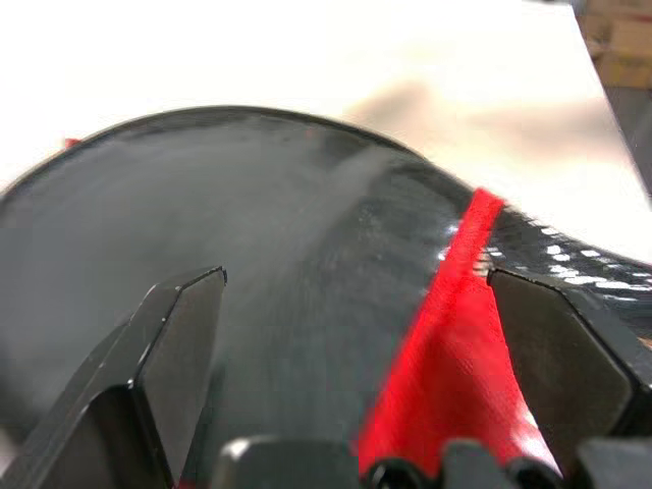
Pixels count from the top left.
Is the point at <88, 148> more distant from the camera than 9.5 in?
No
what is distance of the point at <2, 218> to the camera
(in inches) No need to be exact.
6 in
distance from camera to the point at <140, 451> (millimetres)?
62 mm
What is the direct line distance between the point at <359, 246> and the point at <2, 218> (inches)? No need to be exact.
5 in
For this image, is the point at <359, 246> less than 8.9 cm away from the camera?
No
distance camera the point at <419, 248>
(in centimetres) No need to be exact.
15 cm
